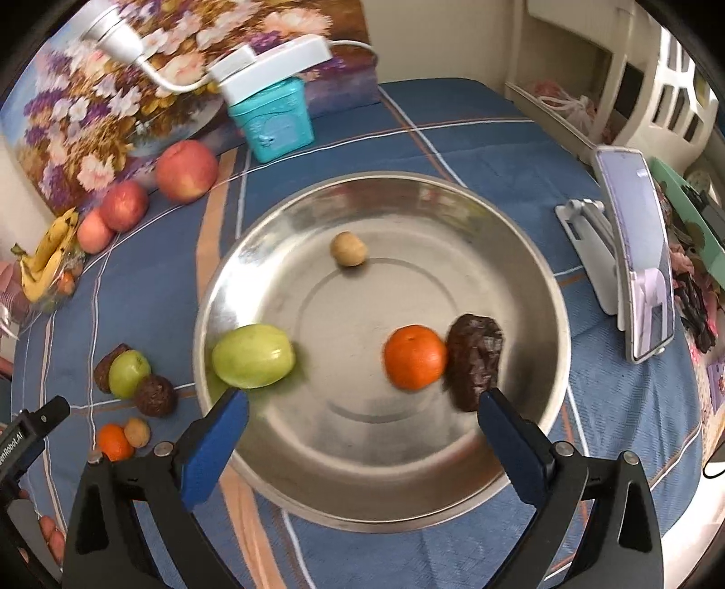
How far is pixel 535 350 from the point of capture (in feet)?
0.457

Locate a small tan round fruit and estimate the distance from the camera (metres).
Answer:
[348,248], 0.181 metres

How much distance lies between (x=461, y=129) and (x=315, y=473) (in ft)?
1.137

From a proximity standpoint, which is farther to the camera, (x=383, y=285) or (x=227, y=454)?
(x=383, y=285)

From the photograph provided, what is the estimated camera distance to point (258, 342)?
5.81 inches

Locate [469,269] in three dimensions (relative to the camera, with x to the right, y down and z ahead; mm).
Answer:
(74, -29, 180)

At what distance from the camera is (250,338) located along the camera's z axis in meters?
0.148

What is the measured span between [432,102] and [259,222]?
0.289m

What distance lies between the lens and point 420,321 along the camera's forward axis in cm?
17.4

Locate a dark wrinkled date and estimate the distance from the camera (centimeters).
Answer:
(475, 360), 13.2 centimeters

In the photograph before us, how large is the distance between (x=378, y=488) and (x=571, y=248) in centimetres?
22.8

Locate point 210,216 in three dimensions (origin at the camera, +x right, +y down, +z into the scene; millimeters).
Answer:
(-149, -94, 235)

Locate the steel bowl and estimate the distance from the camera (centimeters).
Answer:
(535, 281), 14.6 centimeters

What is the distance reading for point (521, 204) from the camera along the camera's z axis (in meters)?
0.200

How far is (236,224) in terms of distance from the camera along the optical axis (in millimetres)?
222

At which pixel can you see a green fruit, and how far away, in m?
[254, 356], 0.144 m

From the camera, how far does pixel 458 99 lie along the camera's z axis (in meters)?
0.284

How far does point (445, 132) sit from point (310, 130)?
5.85 inches

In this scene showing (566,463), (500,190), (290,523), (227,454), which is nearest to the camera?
(566,463)

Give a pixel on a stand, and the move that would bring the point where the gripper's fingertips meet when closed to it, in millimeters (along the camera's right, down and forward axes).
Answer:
[596,260], offset (193, -78, 36)

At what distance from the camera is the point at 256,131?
225mm

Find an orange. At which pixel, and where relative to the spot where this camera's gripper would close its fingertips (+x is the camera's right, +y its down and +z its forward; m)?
(415, 357), offset (0.026, -0.013, 0.008)

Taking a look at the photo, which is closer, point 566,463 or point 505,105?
point 566,463
